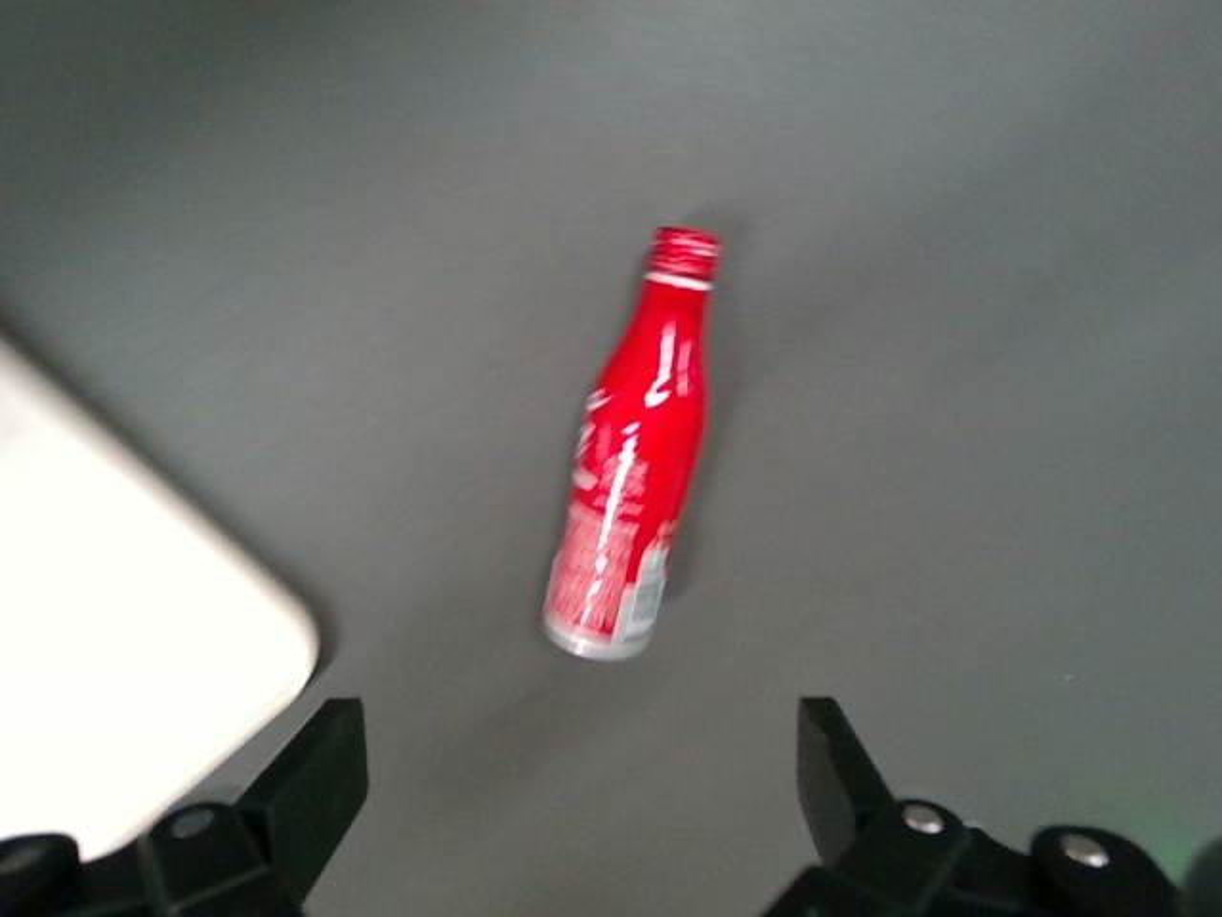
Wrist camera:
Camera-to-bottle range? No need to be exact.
Somewhere near 29 centimeters.

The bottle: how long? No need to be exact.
18 centimeters.

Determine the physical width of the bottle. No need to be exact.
I'd say 5 centimeters.

